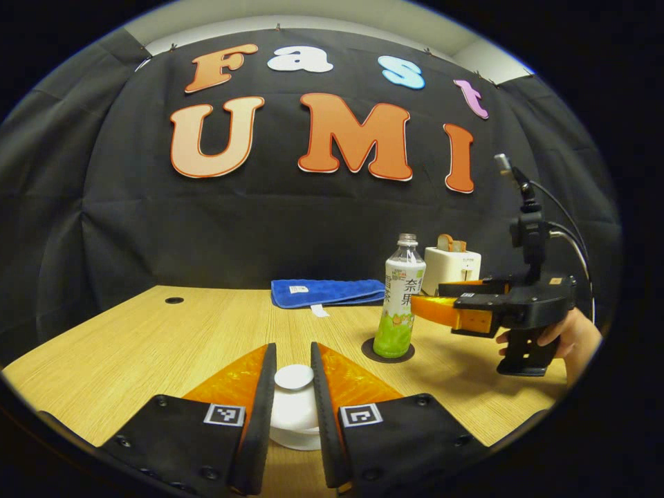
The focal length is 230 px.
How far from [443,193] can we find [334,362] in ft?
2.365

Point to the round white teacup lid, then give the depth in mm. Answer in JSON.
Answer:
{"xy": [294, 377], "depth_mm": 101}

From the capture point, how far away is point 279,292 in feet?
1.986

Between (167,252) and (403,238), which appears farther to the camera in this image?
(167,252)

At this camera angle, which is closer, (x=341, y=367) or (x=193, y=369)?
(x=341, y=367)

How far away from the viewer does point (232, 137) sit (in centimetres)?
54.7

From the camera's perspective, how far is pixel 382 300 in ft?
1.913

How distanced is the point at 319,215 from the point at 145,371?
0.603 m

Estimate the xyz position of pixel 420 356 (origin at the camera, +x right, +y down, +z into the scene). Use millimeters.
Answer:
(160, 203, 317)

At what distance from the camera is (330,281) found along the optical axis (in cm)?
67.1

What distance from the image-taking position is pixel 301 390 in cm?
9.4

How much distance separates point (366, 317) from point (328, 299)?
0.127 metres

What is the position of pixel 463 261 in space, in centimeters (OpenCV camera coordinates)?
(34.6, 3.5, 50.6)

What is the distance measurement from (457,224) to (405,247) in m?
0.491

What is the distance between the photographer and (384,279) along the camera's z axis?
0.725 m

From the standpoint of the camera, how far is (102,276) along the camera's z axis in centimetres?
43.9

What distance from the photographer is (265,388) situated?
0.279 ft

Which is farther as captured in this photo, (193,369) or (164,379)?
(193,369)
